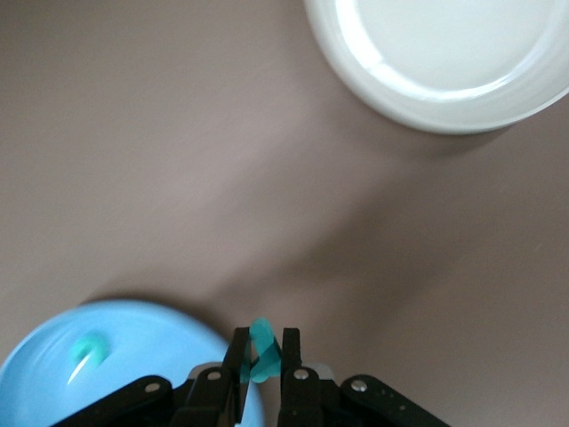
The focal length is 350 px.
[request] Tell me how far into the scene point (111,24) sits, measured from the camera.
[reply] 233 mm
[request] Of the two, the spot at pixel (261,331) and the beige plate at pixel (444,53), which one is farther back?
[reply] the beige plate
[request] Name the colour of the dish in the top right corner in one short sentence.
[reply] The dish is white.
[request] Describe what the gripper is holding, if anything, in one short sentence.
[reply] The gripper is holding a small teal object.
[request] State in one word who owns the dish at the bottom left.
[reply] Unknown
